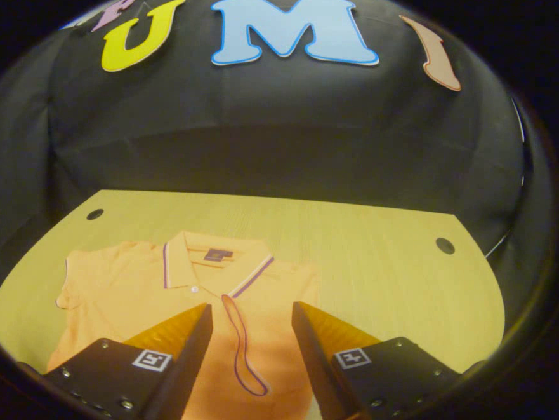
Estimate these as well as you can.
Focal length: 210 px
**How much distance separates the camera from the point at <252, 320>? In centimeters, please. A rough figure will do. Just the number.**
20

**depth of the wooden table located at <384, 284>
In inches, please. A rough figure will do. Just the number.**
10

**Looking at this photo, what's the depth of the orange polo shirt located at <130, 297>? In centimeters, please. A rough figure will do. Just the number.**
20

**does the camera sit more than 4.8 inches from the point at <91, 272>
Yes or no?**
Yes

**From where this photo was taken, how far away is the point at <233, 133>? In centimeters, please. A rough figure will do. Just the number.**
39

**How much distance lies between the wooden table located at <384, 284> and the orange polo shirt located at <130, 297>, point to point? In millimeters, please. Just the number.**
371

